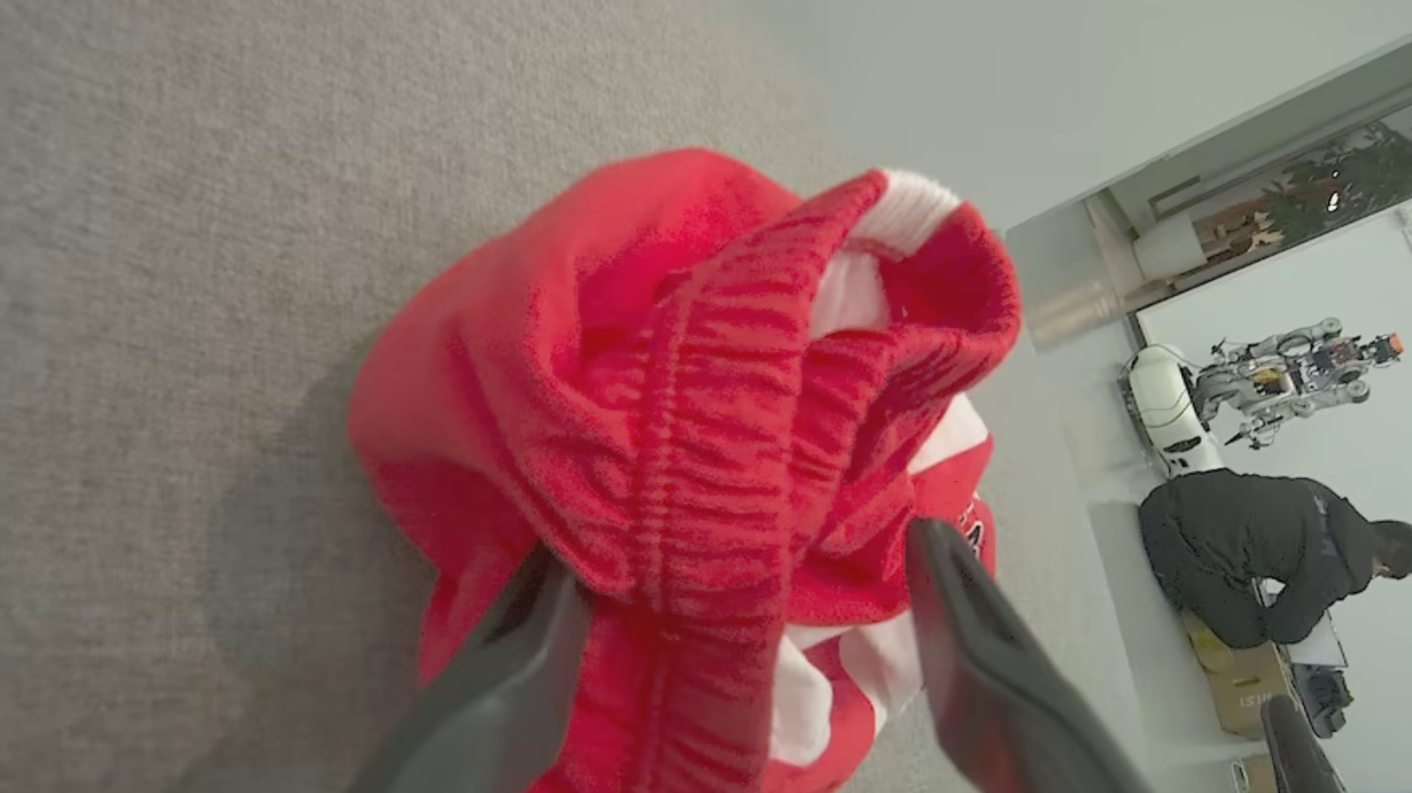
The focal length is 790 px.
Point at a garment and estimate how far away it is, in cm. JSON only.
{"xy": [1238, 530], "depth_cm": 233.4}
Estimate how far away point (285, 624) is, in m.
0.12
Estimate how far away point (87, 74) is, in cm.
12.0
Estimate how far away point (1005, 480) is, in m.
0.44
